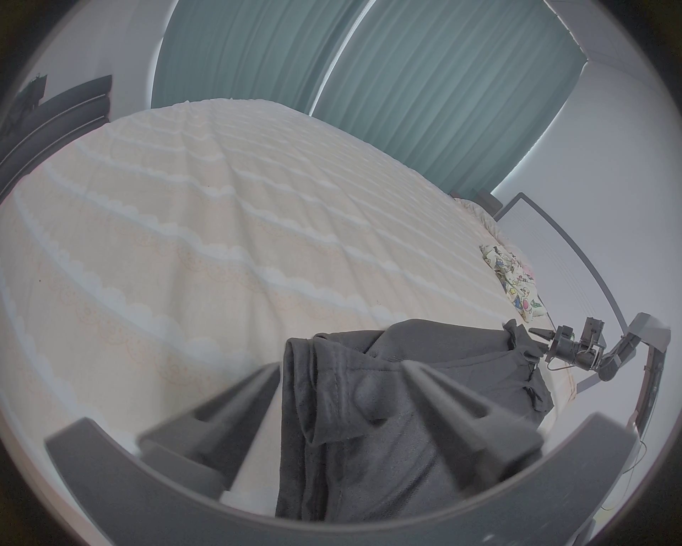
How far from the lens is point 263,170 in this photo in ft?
0.832

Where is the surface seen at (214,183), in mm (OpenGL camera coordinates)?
(-153, 109, -183)

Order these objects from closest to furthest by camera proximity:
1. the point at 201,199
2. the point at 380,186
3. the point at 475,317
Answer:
the point at 201,199 < the point at 475,317 < the point at 380,186

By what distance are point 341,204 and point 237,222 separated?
17.2 centimetres

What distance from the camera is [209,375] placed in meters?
0.088

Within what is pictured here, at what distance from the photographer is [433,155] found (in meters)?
1.302

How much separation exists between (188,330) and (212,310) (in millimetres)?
22

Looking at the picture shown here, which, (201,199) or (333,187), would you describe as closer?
(201,199)

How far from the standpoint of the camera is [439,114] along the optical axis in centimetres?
104.3

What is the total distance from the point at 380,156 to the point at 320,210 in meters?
0.812

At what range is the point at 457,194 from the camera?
1.540 metres

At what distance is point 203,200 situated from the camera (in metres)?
0.163

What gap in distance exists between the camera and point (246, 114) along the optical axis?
17.43 inches

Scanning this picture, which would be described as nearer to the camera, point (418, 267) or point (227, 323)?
point (227, 323)

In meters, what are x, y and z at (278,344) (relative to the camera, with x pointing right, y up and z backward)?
(-0.043, -0.050, -0.121)

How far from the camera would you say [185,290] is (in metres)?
0.109

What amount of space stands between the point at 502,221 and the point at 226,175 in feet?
6.233

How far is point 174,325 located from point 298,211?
0.598ft

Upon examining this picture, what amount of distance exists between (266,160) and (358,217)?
19.3 cm

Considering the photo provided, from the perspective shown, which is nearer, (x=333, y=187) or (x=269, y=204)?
(x=269, y=204)

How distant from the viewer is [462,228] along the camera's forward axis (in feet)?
2.272

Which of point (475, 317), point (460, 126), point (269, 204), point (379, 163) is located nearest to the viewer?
point (269, 204)

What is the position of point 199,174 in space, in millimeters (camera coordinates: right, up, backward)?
(-180, 127, -183)
